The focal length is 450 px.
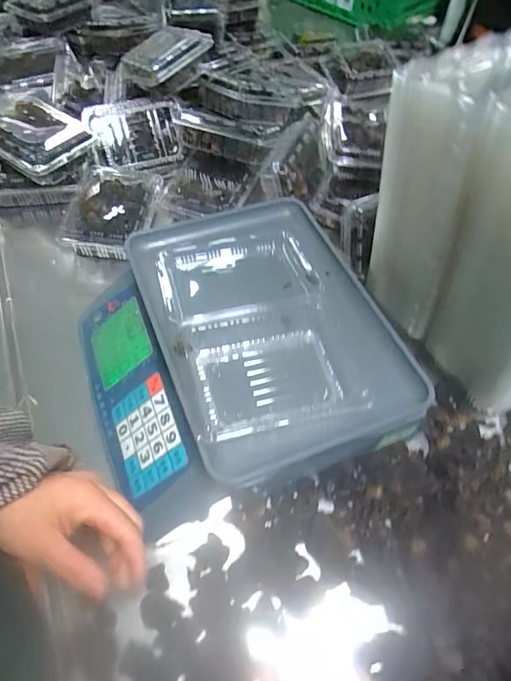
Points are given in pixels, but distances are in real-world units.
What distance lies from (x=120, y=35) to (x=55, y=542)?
2.935 ft

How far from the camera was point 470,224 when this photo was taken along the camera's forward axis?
0.47 metres

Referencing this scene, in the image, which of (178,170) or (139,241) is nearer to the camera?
(139,241)

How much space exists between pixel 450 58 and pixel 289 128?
0.30 metres

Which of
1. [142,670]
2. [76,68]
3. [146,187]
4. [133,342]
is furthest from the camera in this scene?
[76,68]

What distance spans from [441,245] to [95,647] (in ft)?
1.80

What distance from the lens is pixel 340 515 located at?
1.637 feet

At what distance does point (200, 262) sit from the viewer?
552 mm

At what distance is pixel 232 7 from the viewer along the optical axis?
0.89 meters

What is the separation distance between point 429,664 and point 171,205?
0.67 metres

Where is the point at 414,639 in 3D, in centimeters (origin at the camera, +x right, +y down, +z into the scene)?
(15.2, 28.5, 42.9)

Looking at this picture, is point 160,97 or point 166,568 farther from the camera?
point 160,97

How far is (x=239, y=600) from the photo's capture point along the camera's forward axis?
1.503ft

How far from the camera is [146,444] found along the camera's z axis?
481mm

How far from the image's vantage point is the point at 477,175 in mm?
424

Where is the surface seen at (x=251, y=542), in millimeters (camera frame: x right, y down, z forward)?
(-4, 218, 486)

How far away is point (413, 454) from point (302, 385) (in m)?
0.18

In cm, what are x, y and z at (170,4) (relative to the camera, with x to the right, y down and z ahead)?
(-15.0, -59.4, 79.5)

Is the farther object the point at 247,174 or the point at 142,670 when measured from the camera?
the point at 247,174

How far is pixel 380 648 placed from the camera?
433mm

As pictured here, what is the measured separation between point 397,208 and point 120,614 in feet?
1.78

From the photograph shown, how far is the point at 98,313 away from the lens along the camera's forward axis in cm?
58.4

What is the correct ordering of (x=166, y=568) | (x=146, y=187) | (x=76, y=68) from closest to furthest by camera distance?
1. (x=166, y=568)
2. (x=146, y=187)
3. (x=76, y=68)
